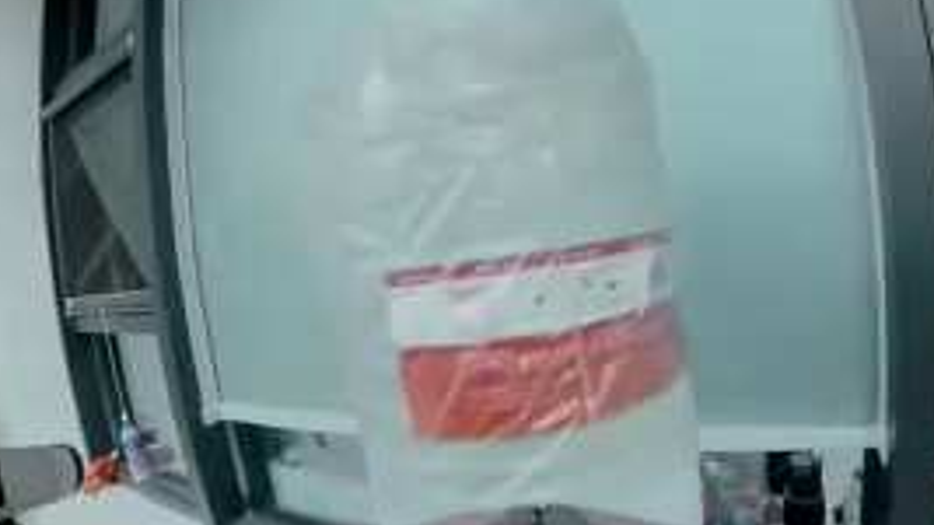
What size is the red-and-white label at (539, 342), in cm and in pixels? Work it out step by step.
Physical span ≈ 16.7 cm
Edges: (399, 363), (676, 322)
Span in pixels = √((676 - 399)² + (363 - 322)²) = 280 px
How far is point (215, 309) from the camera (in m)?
1.338
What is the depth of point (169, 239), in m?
1.329
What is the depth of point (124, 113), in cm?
144.0
